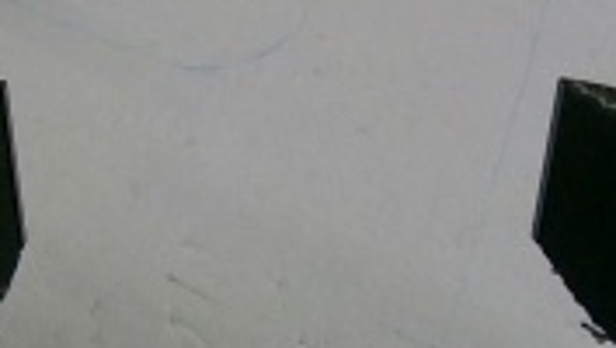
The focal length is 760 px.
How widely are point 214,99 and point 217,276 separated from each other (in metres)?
0.057

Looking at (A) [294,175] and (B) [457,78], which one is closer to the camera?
(A) [294,175]

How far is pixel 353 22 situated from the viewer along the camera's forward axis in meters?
0.241

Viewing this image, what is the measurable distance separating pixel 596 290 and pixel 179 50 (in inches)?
5.84

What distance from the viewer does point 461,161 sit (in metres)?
0.213

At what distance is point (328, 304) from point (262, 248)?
0.068 ft

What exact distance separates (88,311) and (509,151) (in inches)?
4.85

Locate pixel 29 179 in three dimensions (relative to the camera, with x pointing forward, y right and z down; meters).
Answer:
(0.184, -0.070, 0.001)

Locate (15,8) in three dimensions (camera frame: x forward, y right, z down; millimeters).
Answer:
(220, -89, -50)

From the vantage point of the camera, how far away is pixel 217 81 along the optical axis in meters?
0.216

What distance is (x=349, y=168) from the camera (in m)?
0.204

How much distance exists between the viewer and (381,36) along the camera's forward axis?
239 millimetres

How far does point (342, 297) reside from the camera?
0.179m

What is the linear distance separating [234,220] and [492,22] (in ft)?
0.387

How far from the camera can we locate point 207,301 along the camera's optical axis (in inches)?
6.77

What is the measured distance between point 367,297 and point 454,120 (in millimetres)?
66

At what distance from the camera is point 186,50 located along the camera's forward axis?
222 millimetres

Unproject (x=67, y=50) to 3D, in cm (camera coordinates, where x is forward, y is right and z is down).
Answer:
(21.4, -7.0, -3.6)

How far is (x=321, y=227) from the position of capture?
19.0 centimetres
